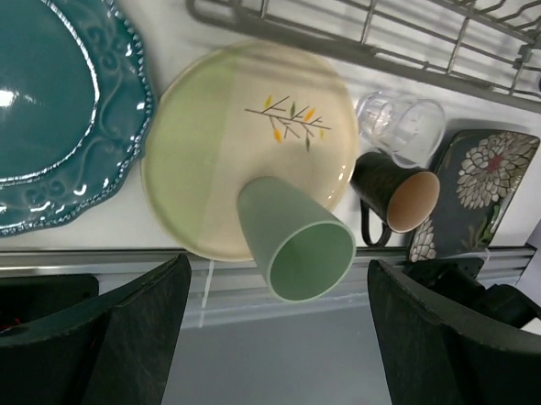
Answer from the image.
If someone named the wrong side of the mug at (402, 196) for the pale green cup from the camera's view, which side would the error say: right or left? right
As a shutter curtain closes across the frame starting from the left, which is hidden last, the mug or the pale green cup? the mug
